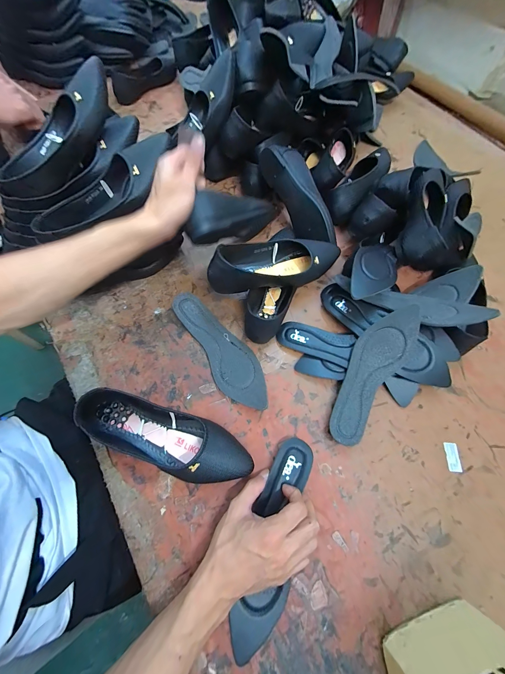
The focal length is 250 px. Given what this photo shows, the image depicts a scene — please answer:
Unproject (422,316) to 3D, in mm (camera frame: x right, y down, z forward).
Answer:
(274, -33, 408)

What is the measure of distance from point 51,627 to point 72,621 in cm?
3.8

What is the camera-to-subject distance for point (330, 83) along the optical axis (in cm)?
60.1

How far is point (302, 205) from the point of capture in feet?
1.653

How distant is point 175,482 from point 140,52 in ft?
4.150

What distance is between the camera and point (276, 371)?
433 mm

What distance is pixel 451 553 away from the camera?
0.341m

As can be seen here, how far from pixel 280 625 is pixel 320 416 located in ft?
0.834

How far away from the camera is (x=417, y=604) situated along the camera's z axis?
0.322m

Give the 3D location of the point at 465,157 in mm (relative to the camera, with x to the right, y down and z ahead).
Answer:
(622, -524, 739)

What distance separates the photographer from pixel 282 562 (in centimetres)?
28.3

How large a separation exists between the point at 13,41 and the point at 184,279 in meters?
0.903

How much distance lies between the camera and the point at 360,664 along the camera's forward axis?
11.62 inches

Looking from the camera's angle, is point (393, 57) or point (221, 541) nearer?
point (221, 541)

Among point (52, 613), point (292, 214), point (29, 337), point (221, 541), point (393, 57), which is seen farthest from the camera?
point (29, 337)

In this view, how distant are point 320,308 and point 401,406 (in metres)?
0.218

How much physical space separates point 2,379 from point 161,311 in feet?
4.157

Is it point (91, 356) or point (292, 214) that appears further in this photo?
point (292, 214)

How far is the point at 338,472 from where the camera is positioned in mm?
375

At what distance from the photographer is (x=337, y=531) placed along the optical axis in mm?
346

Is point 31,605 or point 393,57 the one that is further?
point 393,57

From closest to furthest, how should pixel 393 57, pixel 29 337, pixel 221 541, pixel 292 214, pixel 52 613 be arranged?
pixel 221 541 → pixel 52 613 → pixel 292 214 → pixel 393 57 → pixel 29 337

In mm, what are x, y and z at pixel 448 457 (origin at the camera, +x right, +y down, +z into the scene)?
(302, 185, 389)
